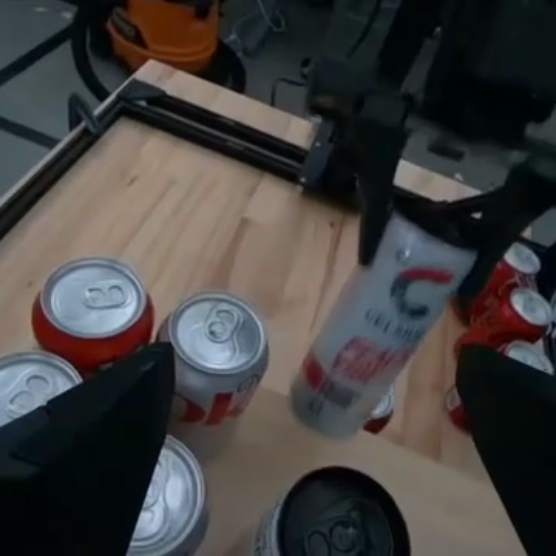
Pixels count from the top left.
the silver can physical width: 5.4cm
